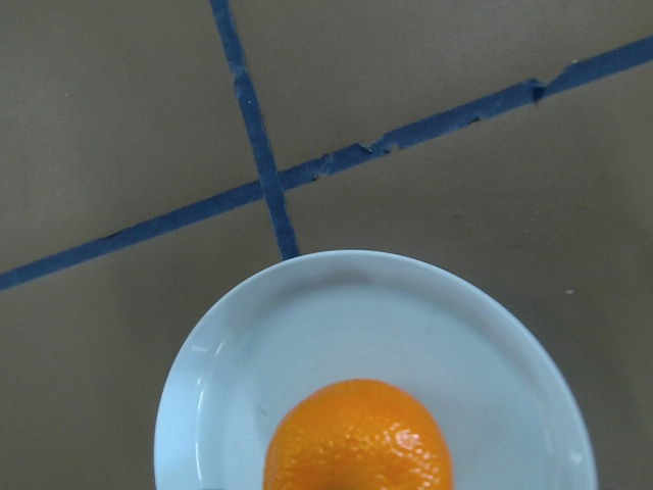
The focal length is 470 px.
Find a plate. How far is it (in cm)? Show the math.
Pixel: (338, 311)
Edges: (170, 370), (557, 370)
Apparent size = 557 - 170 = 387 px
True size ~ 16.7 cm
Distance = focal length * true size / apparent size = 470 * 16.7 / 387 = 20.3 cm
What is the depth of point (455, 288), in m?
0.192
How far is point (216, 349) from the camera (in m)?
0.227
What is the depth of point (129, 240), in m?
0.254
